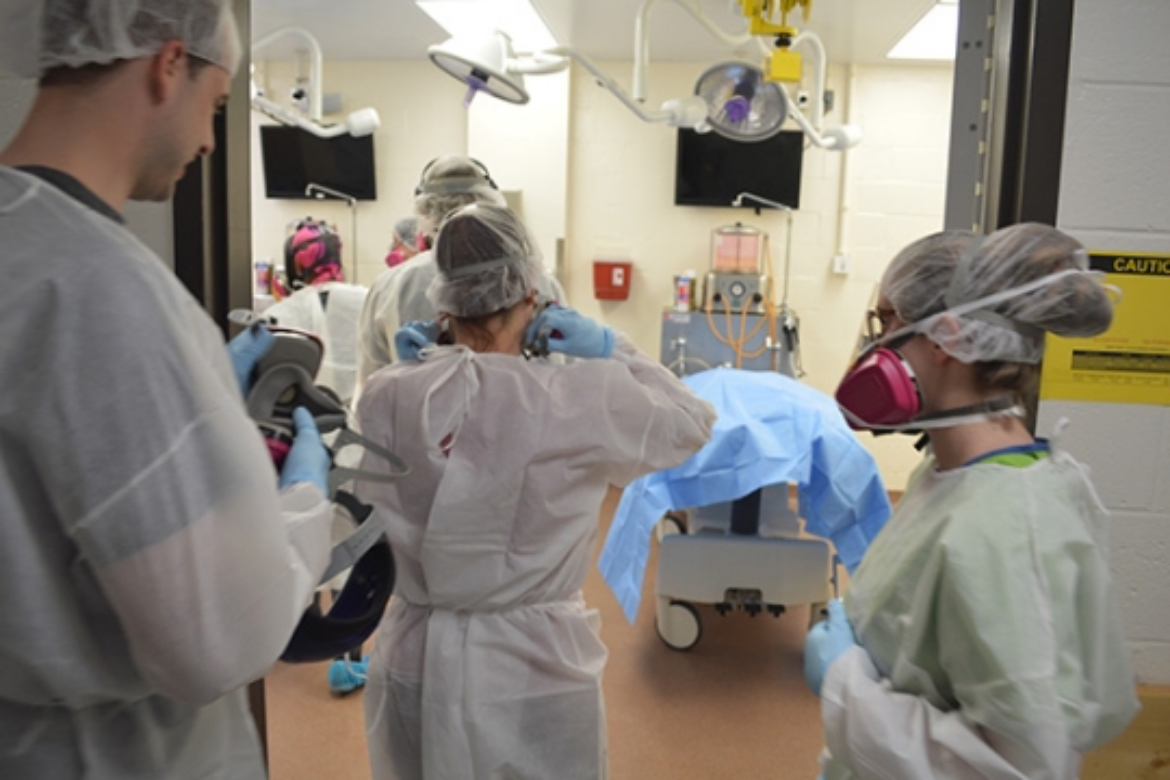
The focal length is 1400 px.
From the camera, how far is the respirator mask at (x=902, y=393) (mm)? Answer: 1680
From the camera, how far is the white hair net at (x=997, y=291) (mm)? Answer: 1658
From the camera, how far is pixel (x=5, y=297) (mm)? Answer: 1280
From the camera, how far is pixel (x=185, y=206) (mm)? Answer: 1947
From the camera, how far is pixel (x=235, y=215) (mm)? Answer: 2010
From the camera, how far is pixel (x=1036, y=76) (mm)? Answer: 1926
